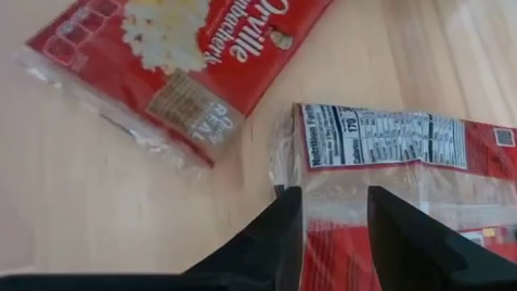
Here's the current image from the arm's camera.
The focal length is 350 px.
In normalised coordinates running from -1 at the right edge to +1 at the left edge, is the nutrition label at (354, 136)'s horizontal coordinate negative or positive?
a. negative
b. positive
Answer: a
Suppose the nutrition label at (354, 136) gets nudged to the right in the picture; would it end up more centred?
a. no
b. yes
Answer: a
